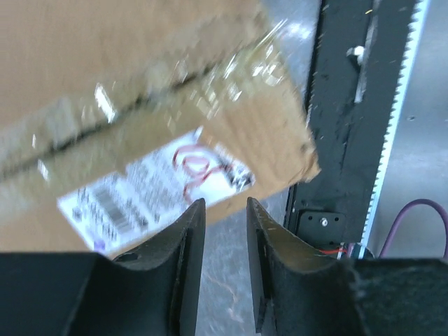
Along the approach direction, how far is the white label seen at (x=119, y=209) past the fingertips (inches)?
Answer:
0.7
Lateral shift needed to align the end effector with the white label seen at (x=119, y=209) (inches)?
Answer:
left 2.9
